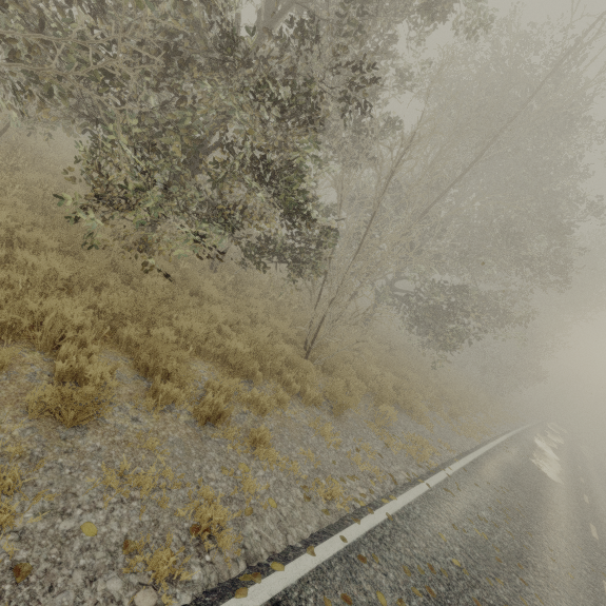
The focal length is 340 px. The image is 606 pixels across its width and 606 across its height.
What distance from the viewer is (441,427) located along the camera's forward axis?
12564 mm

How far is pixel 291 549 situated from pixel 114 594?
1.95m

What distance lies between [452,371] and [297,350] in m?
21.4

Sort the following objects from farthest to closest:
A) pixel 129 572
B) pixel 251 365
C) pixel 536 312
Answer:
pixel 536 312, pixel 251 365, pixel 129 572

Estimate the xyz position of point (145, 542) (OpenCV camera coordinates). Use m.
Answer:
(-1.40, 2.12, 2.99)

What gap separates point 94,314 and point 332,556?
5266mm

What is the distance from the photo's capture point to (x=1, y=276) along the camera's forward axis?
4785mm

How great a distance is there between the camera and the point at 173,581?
297 centimetres

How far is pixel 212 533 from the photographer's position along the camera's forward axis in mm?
3596

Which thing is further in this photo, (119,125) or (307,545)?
(119,125)

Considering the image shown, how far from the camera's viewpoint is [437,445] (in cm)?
1059

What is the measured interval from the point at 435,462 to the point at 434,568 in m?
4.49

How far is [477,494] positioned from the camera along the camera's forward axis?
844 cm

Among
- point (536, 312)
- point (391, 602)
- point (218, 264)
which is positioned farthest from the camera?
point (536, 312)

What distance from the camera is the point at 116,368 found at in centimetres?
451

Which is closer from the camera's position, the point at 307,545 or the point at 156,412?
the point at 307,545

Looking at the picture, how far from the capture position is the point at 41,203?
757cm

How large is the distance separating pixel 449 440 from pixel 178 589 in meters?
11.0

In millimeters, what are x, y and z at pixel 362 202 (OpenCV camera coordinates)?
(2820, -4832, 16274)

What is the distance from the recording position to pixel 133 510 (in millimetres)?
3307

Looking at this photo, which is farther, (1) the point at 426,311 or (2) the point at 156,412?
(1) the point at 426,311

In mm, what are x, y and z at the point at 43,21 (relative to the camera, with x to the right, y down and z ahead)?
(-4298, -4657, 5410)
